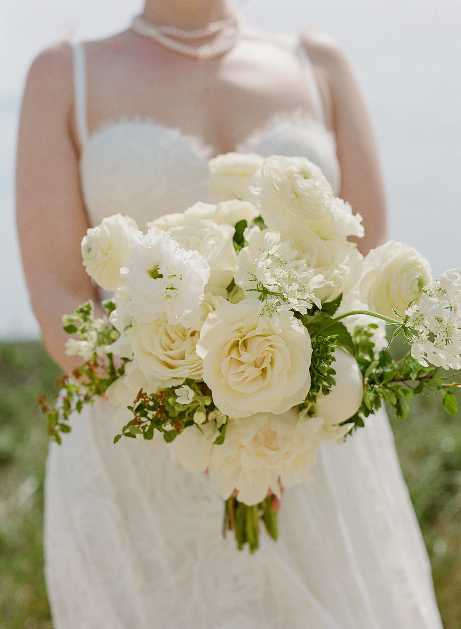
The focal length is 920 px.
> What's the grasp width for the spaghetti strap at (80,90)? Give it in centimeters. Digits only.
1.4
> What is the Euclidean distance between the pearl necklace at (183,34) and the spaghetti strap at (80,90)? Give it in centimeters. Digits only.
14.6
> What's the camera depth reading for the pearl necklace at (183,34)? Give it in centimeters. Digits only.
108.2
